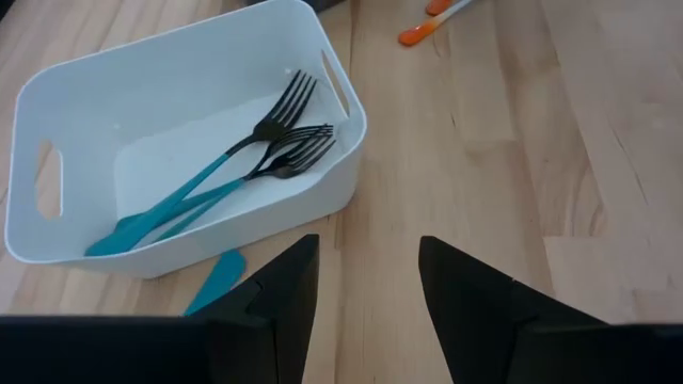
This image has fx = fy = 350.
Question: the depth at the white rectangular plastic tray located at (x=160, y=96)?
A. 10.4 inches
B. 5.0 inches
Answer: A. 10.4 inches

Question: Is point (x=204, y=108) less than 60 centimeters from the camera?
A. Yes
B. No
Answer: A. Yes

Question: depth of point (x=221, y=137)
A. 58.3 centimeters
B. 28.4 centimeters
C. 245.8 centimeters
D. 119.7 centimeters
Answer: B. 28.4 centimeters

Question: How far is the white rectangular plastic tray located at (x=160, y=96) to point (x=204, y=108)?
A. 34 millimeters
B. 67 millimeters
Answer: A. 34 millimeters

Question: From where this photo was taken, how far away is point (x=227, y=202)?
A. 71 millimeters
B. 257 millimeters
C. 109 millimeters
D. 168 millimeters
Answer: B. 257 millimeters

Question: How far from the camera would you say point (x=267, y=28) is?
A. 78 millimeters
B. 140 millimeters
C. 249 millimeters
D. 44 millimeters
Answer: C. 249 millimeters

